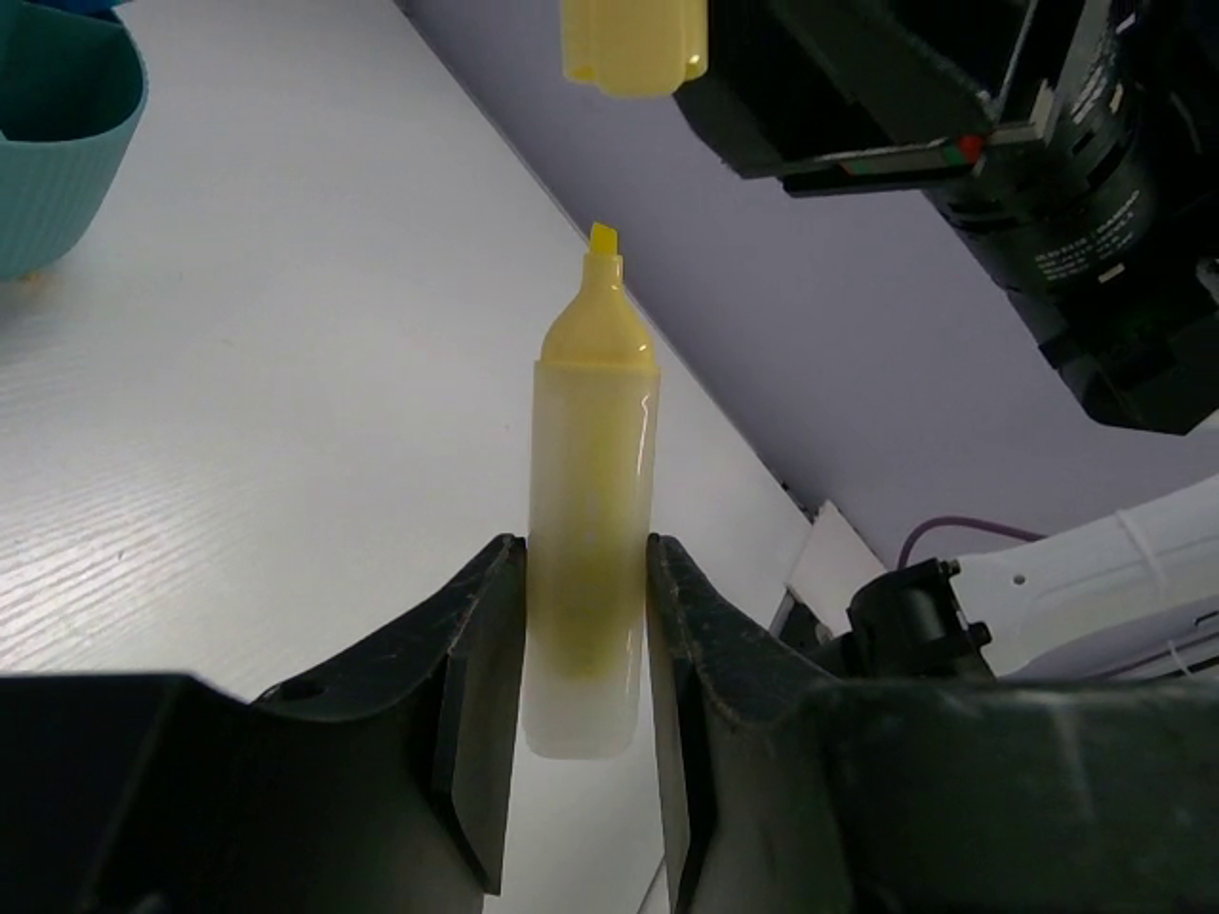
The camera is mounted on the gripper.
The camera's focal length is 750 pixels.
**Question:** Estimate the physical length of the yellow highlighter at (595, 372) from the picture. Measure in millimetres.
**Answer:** Around 103 millimetres.

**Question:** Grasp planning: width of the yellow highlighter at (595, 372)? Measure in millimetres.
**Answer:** Around 22 millimetres.

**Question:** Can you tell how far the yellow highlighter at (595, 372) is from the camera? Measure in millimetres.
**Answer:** Around 132 millimetres.

